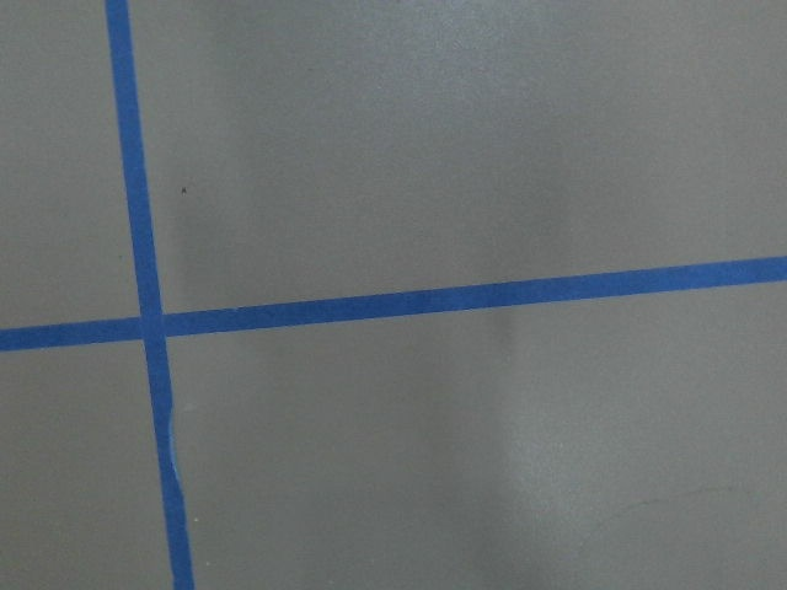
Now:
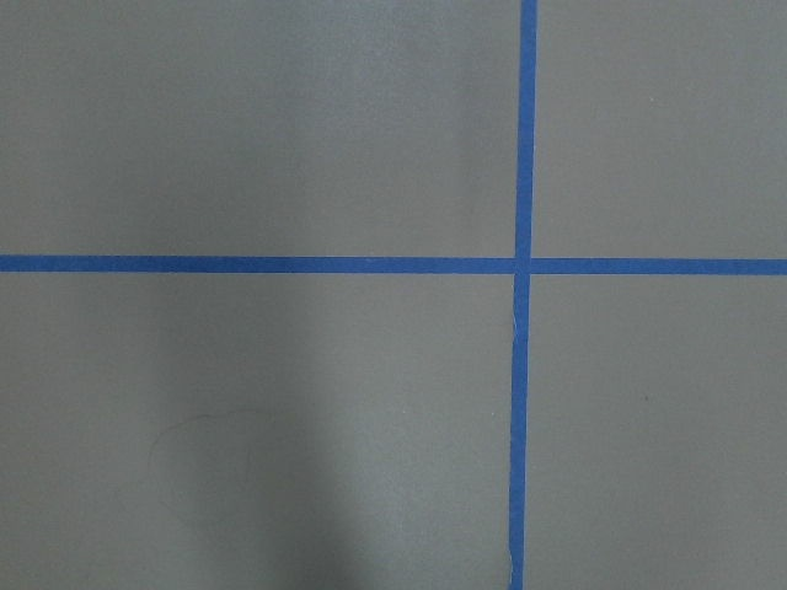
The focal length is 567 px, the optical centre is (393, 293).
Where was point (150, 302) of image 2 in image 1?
[551, 343]
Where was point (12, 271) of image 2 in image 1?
[358, 317]
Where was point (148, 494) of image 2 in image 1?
out of view
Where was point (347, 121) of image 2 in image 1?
out of view
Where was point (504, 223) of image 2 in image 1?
out of view
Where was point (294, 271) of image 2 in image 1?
[759, 277]
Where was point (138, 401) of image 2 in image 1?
[542, 483]
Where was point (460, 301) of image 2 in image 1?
out of view
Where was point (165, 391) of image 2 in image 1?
[579, 466]
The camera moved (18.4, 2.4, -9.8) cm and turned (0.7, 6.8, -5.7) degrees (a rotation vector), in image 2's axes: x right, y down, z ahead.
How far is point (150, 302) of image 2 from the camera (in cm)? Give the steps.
In image 1: (551, 343)
Lens distortion: small
Corrected for the turn = (551, 343) rotated by (-0.7, -6.8, 5.7) degrees = (475, 360)
Disparity in x = 475 − 150 = 325 px
Pixels from centre = 475 − 393 = 82 px
Depth = (focal length × move right − pixels from centre × move ahead) ÷ disparity = (567 × 18.4 − 82 × (-9.8)) ÷ 325 = (10432.8 − (-803.6)) ÷ 325 = 11236.4 ÷ 325 = 34.6 cm
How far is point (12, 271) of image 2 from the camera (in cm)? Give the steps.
In image 1: (358, 317)
Lens distortion: small
Corrected for the turn = (358, 317) rotated by (-0.7, -6.8, 5.7) degrees = (287, 317)
Disparity in x = 287 − 12 = 275 px
Pixels from centre = 287 − 393 = -106 px
Depth = (focal length × move right − pixels from centre × move ahead) ÷ disparity = (567 × 18.4 − (-106) × (-9.8)) ÷ 275 = (10432.8 − 1038.8) ÷ 275 = 9394 ÷ 275 = 34.2 cm
